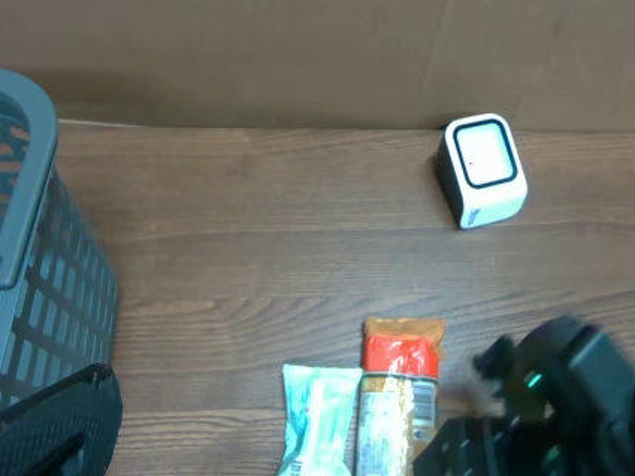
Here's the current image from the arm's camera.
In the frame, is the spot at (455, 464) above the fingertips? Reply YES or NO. NO.
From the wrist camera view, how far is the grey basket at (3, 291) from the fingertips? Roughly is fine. 305 millimetres.
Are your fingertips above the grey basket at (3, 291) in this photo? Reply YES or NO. NO.
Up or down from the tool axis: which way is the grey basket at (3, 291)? Down.
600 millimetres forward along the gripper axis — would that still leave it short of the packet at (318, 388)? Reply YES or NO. NO.
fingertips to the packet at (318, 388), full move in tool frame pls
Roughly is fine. 56 millimetres left; 316 millimetres down; 314 millimetres forward.
